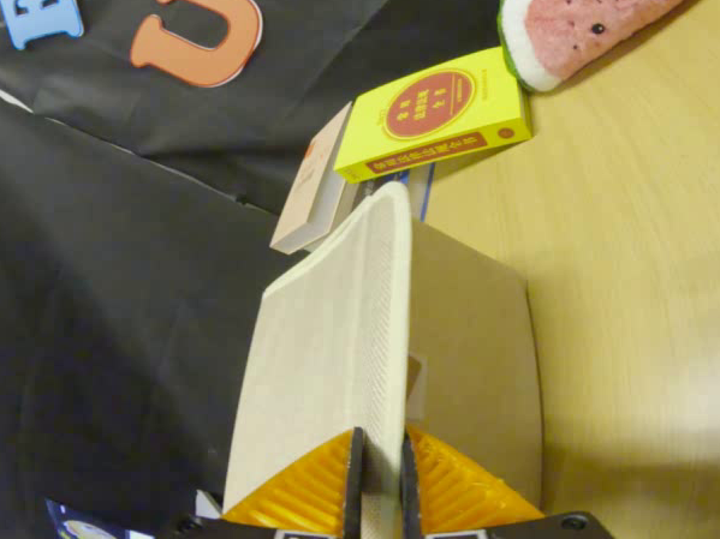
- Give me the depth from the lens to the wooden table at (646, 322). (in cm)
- 21.2 cm
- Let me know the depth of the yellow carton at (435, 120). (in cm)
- 43.2 cm
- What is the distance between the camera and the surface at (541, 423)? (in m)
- 0.248 m
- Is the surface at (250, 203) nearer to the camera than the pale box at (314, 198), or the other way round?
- the pale box at (314, 198)
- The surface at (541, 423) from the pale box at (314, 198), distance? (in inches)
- 18.0 in
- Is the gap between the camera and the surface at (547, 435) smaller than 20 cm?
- no
